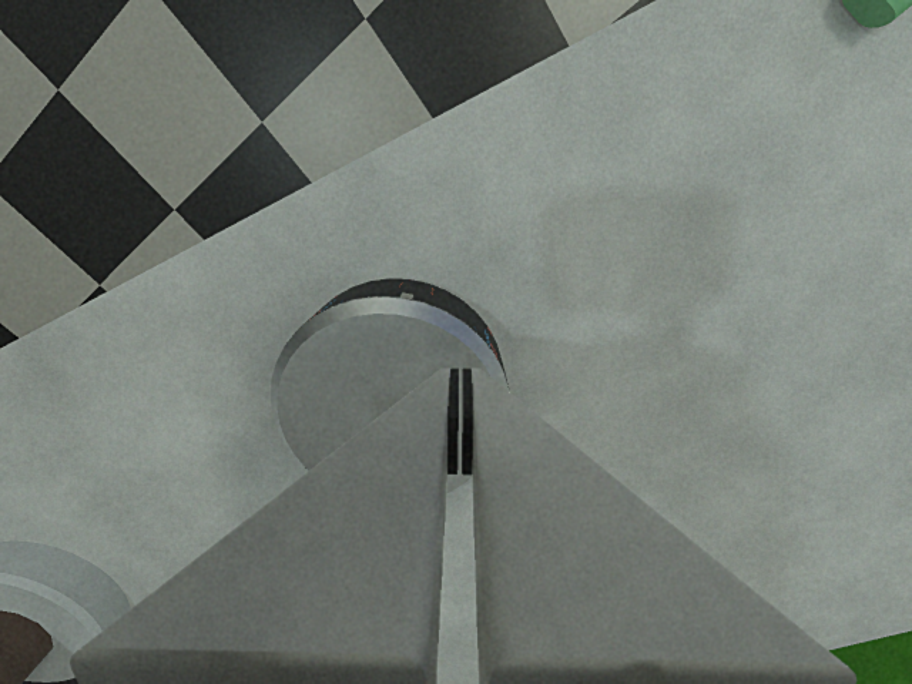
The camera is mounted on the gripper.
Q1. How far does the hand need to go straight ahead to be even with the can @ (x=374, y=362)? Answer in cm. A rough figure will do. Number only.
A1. 2

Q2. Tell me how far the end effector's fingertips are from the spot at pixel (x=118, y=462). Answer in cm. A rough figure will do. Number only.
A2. 19

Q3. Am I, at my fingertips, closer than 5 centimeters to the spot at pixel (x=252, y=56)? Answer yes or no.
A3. no

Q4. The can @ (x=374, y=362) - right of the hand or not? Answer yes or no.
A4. no

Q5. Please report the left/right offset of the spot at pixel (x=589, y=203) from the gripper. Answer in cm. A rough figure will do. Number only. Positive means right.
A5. 5

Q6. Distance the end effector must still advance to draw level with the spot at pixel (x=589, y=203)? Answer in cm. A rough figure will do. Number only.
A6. 5

